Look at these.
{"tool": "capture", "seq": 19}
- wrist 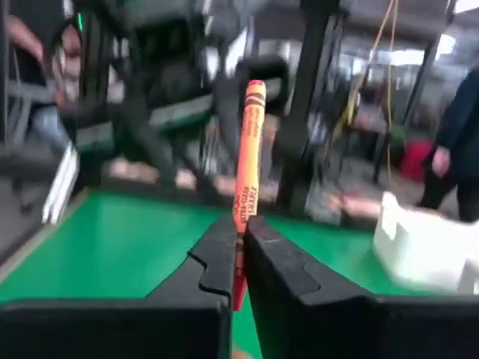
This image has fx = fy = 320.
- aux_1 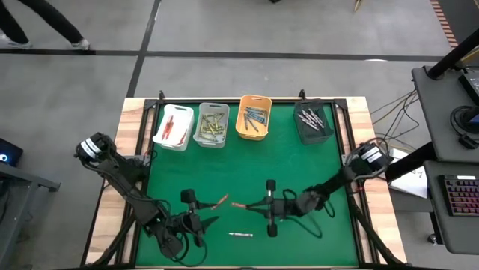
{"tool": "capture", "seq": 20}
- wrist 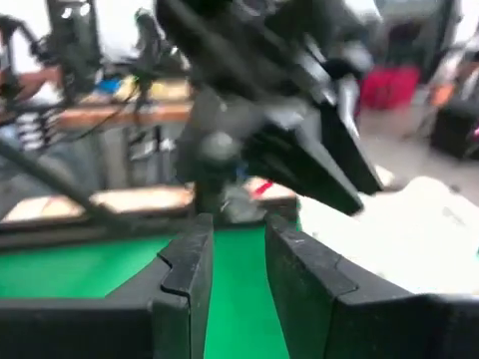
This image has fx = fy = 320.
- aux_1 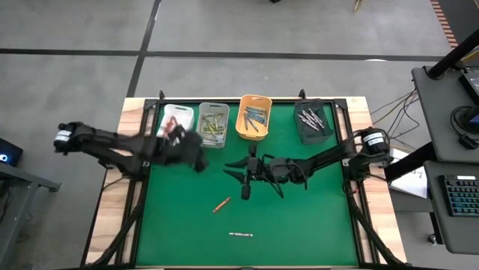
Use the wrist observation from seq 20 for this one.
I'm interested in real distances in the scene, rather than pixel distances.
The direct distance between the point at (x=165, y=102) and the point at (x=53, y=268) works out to 120.6 cm.
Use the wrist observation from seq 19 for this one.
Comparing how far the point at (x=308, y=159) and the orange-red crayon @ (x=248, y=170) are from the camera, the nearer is the orange-red crayon @ (x=248, y=170).
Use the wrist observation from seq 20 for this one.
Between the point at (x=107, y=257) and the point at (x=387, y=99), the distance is 501.8 cm.
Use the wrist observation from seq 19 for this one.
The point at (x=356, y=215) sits 60.6 cm from the camera.
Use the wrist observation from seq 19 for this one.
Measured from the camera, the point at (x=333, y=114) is 398.4 cm away.
